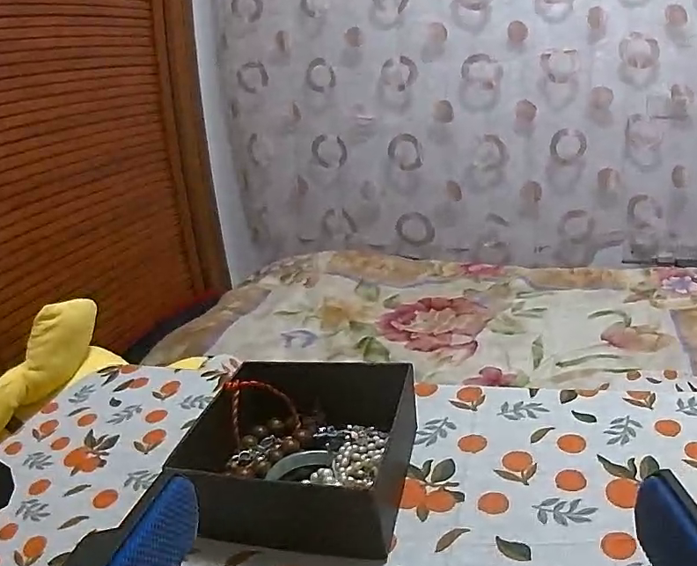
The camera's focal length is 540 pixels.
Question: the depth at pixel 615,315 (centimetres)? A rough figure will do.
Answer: 113cm.

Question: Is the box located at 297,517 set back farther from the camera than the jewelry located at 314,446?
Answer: No.

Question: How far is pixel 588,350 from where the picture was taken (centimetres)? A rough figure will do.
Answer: 100cm.

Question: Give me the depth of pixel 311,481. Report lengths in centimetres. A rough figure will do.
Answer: 31cm.

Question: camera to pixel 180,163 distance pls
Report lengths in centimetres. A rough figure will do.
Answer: 139cm.

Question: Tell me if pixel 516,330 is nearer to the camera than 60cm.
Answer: No.

